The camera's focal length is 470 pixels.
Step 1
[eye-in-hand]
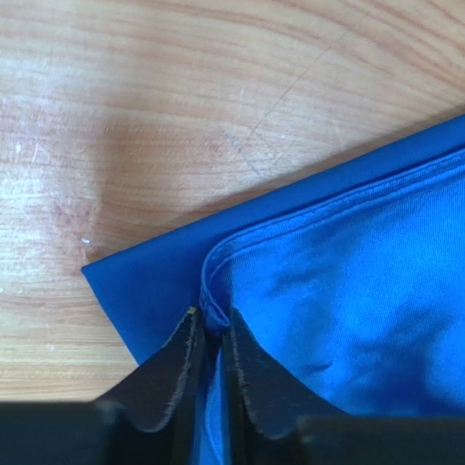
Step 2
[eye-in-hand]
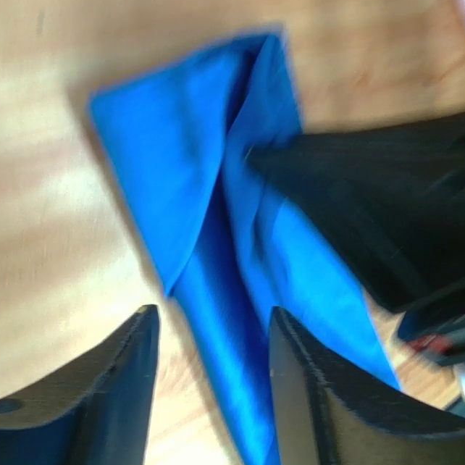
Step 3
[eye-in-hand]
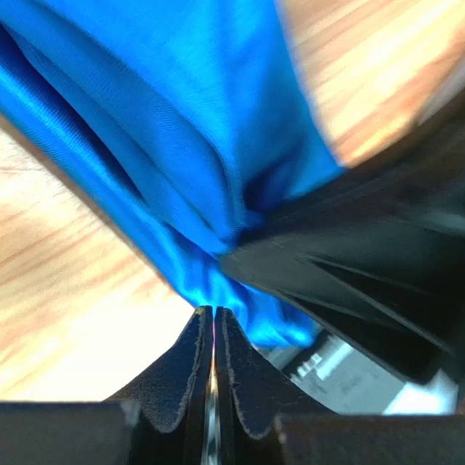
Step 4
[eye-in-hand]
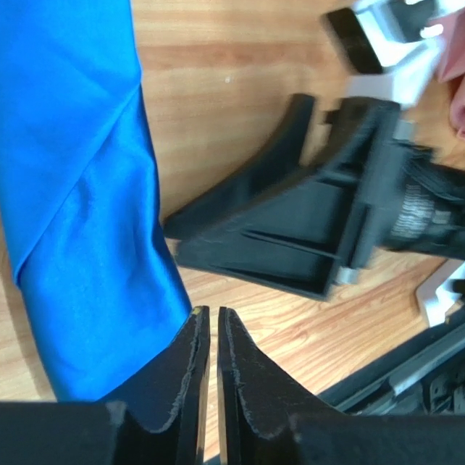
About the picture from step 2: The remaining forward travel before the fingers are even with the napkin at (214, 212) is 69 millimetres.
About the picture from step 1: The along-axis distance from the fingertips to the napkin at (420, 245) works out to 24 millimetres.
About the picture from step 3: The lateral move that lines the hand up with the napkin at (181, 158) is 9 millimetres to the left.
